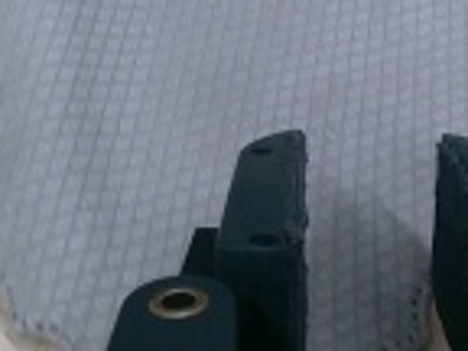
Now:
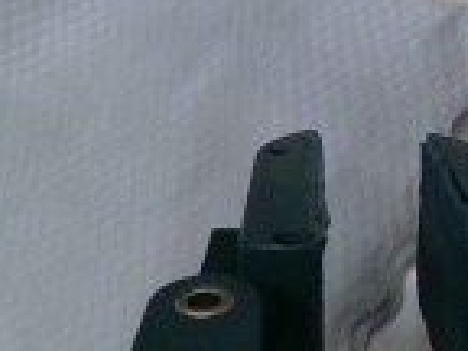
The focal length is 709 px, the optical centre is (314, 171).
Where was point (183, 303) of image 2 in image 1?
on the gripper
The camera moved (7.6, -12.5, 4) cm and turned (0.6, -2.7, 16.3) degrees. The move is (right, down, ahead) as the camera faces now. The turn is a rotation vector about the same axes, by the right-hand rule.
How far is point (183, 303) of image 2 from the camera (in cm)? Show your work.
Match in image 1: it moves with the camera, so can't triangulate
Depth: about 7.0 cm
